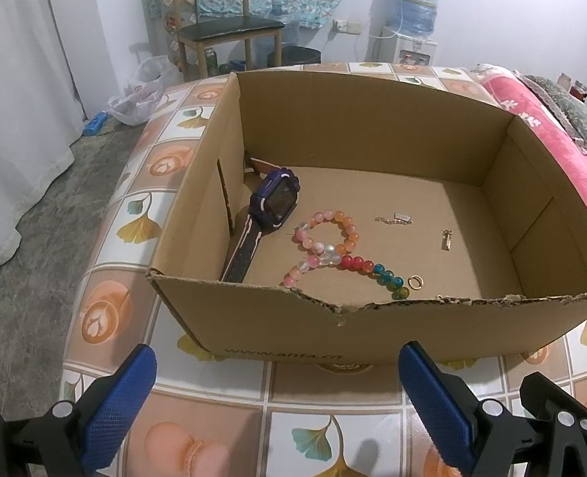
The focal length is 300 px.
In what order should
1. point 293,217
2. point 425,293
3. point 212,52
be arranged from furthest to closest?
point 212,52 → point 293,217 → point 425,293

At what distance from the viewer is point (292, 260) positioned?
0.26 metres

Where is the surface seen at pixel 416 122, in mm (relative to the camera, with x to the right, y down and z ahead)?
(124, -118, 272)

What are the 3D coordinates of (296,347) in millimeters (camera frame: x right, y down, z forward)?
(2, 61, 162)

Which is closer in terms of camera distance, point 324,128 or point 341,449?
point 341,449

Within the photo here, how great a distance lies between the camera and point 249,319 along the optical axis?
0.435ft

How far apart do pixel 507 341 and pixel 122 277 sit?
31.5 centimetres

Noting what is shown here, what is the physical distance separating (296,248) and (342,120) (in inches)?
5.19

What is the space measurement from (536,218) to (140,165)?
450mm

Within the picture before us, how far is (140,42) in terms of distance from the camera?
1.35m

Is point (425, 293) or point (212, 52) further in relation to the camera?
point (212, 52)

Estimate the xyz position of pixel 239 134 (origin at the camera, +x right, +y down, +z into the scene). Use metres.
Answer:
(-0.050, -0.098, 0.271)

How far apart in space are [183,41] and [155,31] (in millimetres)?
636

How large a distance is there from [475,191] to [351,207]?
17.2 cm

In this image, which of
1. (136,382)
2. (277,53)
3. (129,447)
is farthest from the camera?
(277,53)

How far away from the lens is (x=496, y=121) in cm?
25.6

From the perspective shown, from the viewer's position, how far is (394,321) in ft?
0.42

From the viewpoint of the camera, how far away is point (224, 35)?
1.00 m

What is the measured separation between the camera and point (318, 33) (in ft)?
5.18

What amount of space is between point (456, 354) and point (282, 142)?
246 mm

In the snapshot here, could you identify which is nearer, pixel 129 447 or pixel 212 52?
pixel 129 447

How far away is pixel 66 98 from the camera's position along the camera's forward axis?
1115 millimetres

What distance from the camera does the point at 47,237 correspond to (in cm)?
85.7
